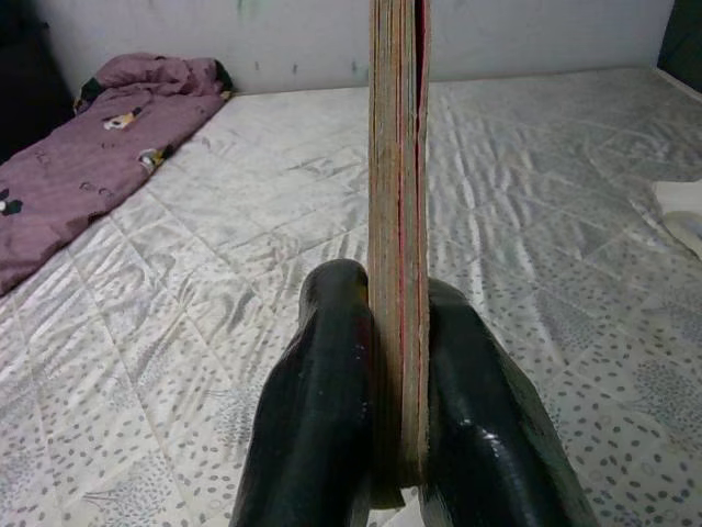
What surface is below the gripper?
It is a bed or mattress with a pale, quilted, patterned cover.
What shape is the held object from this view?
It looks like a tall, narrow rectangle.
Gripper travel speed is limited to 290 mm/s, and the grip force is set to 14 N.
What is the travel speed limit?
290 mm/s
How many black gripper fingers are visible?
Two fingers
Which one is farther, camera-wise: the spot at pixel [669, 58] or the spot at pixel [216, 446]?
The spot at pixel [669, 58]
